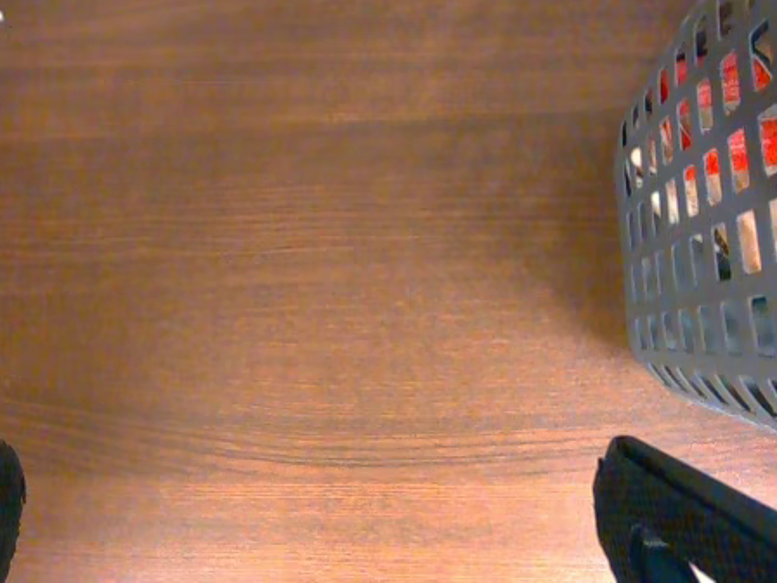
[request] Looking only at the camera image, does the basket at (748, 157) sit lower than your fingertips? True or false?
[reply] False.
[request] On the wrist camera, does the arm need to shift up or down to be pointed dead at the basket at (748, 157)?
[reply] Up.
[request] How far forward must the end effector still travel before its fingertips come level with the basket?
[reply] Around 6.1 in.
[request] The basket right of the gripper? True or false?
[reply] True.
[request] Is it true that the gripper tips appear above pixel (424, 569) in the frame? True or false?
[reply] True.
